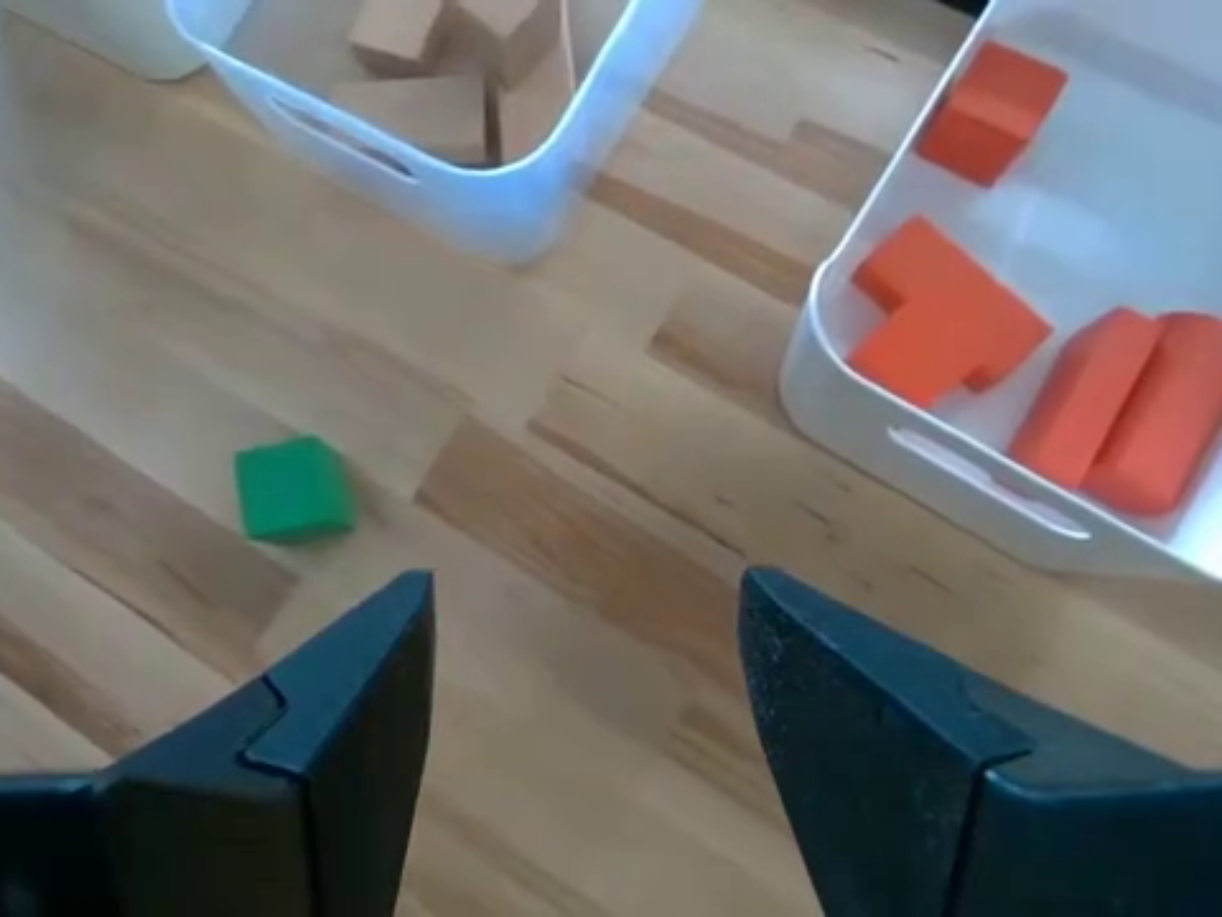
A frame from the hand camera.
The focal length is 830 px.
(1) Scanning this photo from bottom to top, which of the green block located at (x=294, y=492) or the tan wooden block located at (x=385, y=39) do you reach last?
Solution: the tan wooden block
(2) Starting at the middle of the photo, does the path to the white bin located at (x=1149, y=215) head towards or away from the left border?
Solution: away from
